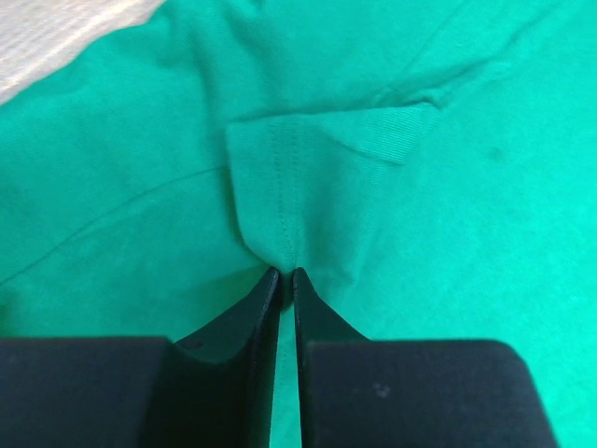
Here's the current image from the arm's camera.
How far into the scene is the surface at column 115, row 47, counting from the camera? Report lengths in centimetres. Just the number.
11.6

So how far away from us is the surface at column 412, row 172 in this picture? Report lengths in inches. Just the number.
6.1

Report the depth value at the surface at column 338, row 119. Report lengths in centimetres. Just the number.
13.9

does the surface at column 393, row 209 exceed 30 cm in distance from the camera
No.

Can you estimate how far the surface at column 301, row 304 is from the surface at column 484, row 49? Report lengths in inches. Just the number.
5.0

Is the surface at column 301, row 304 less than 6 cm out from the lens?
No.

